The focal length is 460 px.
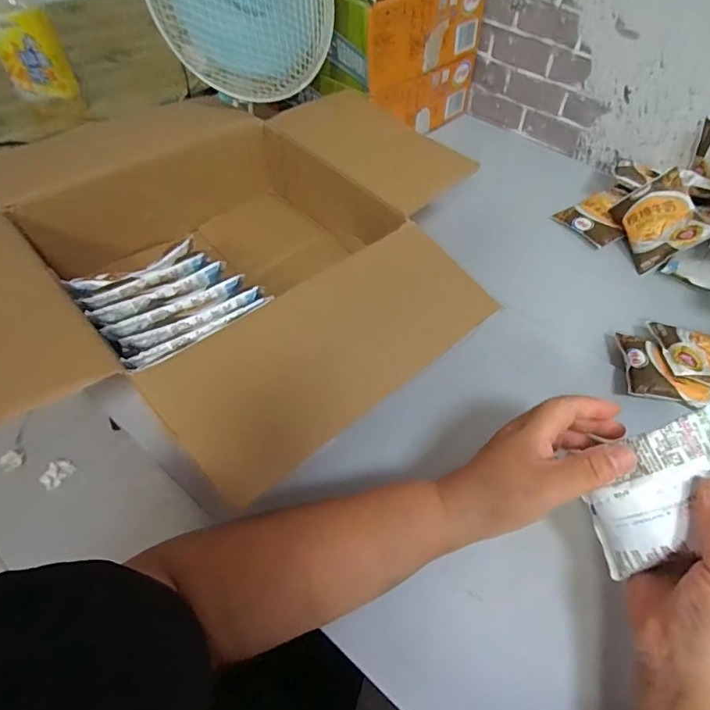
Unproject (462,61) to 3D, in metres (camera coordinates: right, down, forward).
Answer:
(0.193, -0.501, 0.797)

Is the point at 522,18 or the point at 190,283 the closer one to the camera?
the point at 190,283

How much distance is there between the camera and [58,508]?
4.308 ft

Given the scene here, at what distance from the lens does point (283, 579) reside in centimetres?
29.5

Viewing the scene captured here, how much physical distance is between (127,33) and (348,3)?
83.7 centimetres

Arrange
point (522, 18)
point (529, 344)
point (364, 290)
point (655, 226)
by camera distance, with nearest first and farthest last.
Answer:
point (364, 290) < point (529, 344) < point (655, 226) < point (522, 18)

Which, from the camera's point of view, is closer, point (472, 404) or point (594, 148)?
point (472, 404)

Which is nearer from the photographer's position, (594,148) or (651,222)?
(651,222)

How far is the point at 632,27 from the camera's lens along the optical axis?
2.067ft

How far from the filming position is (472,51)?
79.3cm

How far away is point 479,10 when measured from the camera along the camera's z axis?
74.8cm

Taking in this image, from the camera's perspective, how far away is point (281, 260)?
603 mm

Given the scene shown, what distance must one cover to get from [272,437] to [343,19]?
22.51 inches

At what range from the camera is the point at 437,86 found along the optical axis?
785 mm

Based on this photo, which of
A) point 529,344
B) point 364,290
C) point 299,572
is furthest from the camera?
point 529,344

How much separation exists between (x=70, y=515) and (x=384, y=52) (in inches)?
53.72

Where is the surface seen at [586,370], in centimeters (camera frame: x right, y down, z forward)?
(26.7, 2.0, 49.2)

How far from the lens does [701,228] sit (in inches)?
21.64

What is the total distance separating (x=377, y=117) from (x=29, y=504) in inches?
51.98

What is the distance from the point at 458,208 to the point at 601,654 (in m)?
0.545

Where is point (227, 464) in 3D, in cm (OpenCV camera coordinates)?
(-9.6, 8.8, 36.8)

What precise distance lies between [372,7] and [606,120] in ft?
1.316

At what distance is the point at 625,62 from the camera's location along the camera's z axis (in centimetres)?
65.6
